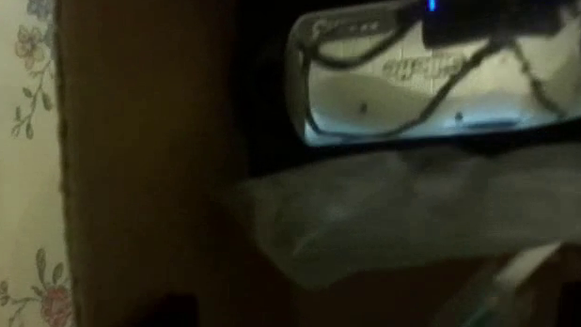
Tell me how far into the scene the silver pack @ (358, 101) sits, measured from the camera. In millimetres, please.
168 mm.

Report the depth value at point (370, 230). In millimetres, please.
157 mm.

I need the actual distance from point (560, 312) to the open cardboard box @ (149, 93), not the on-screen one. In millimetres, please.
105 mm.

